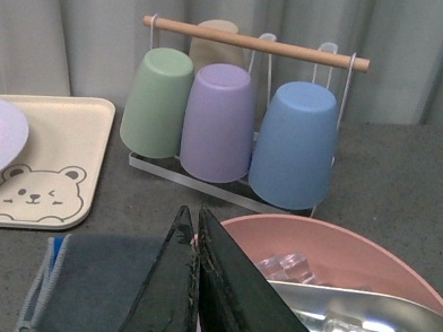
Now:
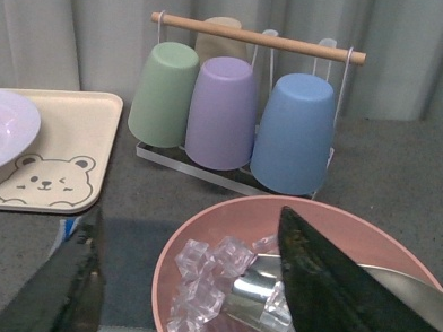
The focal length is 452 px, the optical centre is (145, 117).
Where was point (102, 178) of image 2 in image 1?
[93, 191]
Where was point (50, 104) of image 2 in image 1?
[39, 111]
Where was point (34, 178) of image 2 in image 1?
[22, 191]
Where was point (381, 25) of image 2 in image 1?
[381, 26]
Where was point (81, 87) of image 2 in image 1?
[72, 92]
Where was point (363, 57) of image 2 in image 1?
[366, 63]
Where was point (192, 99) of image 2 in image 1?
[187, 109]
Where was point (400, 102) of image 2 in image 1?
[401, 105]
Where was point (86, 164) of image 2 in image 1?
[77, 175]
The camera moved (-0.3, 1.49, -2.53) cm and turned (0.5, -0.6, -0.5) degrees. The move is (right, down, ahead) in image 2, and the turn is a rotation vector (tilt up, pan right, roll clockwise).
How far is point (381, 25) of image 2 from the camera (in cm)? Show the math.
In image 1: (381, 26)
Lens distortion: small
Corrected for the turn = (381, 26) rotated by (-0.5, 0.6, 0.5) degrees = (387, 32)
Disparity in y = 32 - 25 = 7 px, too small to triangulate
Estimated depth ≈ 66.0 cm
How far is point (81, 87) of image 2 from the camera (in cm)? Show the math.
In image 1: (72, 92)
Lens distortion: small
Corrected for the turn = (72, 92) rotated by (-0.5, 0.6, 0.5) degrees = (77, 95)
Disparity in y = 95 - 87 = 8 px, too small to triangulate
Estimated depth ≈ 74.4 cm
